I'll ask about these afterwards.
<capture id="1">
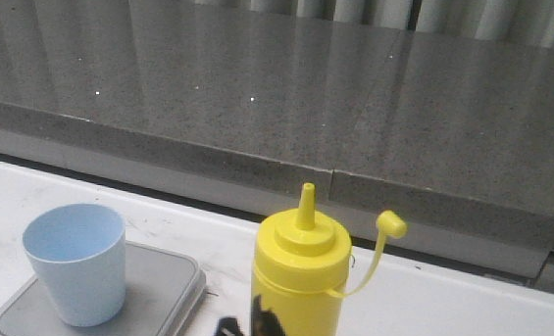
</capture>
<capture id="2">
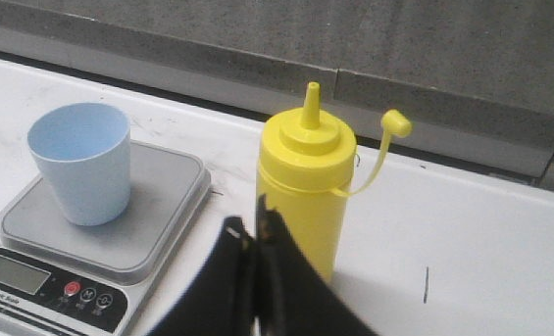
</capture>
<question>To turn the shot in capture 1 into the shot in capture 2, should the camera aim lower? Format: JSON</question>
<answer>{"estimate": "yes"}</answer>
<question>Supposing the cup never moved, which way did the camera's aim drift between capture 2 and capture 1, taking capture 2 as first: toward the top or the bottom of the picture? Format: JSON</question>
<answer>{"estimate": "the top"}</answer>
